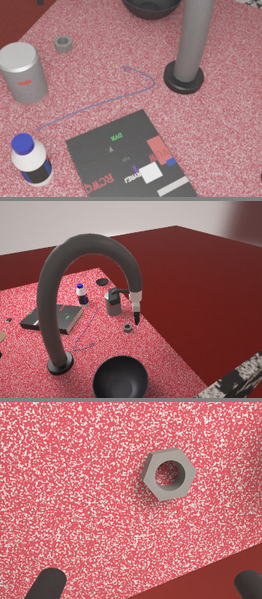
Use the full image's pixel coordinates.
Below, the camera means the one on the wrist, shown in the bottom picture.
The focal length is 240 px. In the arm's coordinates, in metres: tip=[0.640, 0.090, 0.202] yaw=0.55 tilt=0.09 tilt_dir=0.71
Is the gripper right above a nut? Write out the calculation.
Nut: at (181, 480)
Going straight down, the gripper lands at: (130, 508)
Error right in the image ≈ 0.041 m
Error up in the image ≈ 0.028 m
Image right, in the arm's axes = (cos(yaw), sin(yaw)) = (cos(0.55), sin(0.55)) = (0.853, 0.523)
Image up, in the arm's axes = (-sin(yaw), cos(yaw)) = (-0.523, 0.853)
Move = error right * image right + error up * image up = 0.041 * (0.853, 0.523) + 0.028 * (-0.523, 0.853) = (0.020, 0.045) m
Target = tip + move = (0.640, 0.090) + (0.020, 0.045) = (0.660, 0.135) m
Length of the move = sqrt(0.020^2 + 0.045^2) = 0.049 m
Lined up (within 0.02 m)? 0.049 >= 0.02, so no
